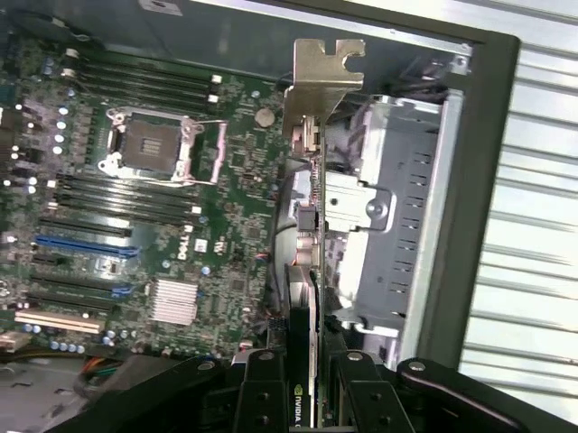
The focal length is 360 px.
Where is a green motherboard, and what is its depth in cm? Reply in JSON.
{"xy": [143, 261], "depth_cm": 37.9}
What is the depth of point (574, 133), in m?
0.373
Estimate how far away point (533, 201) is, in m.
0.375
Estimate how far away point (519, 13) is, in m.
0.372
